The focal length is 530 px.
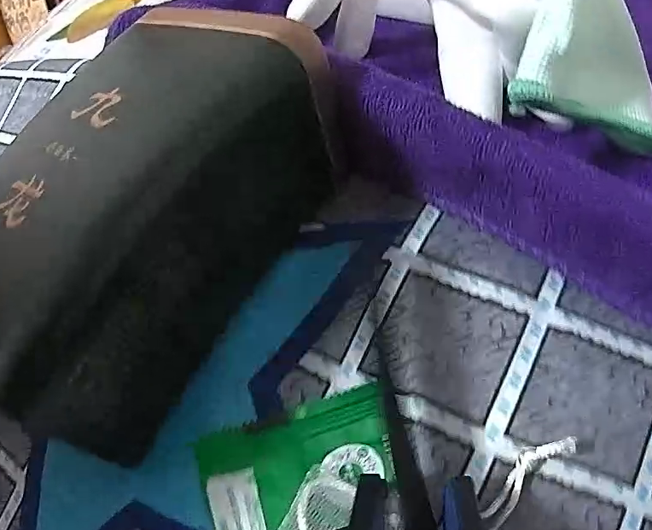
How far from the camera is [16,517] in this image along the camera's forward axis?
0.455ft

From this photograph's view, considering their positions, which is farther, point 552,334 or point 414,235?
point 414,235

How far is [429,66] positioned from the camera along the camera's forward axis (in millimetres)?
193

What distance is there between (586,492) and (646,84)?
131 millimetres

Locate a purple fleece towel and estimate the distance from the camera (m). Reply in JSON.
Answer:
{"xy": [574, 204], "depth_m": 0.119}

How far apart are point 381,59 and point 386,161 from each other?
6.7 centimetres

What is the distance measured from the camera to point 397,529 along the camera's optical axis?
112 mm

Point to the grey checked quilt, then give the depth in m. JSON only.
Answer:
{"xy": [574, 392], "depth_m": 0.123}

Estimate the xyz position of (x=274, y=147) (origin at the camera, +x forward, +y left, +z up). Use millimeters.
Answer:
(137, 14, 31)

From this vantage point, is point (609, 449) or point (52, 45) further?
point (52, 45)

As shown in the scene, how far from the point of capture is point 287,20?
0.444 feet

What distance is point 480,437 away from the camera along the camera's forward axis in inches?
4.82

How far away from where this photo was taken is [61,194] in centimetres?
11.6

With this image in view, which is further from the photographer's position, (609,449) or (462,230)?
(462,230)

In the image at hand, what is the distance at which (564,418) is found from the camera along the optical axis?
0.393 feet

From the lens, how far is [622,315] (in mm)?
130

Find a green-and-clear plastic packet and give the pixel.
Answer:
(284, 494)

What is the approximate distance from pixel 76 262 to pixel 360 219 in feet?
0.291

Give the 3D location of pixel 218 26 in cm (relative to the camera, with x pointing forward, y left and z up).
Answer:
(14.1, 3.3, 7.0)

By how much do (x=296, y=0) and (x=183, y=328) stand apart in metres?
0.124
